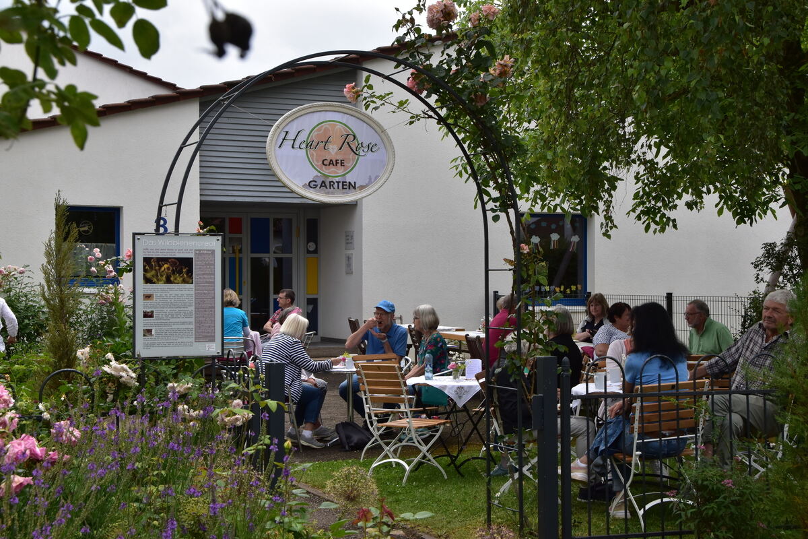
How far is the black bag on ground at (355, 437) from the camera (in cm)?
862.5
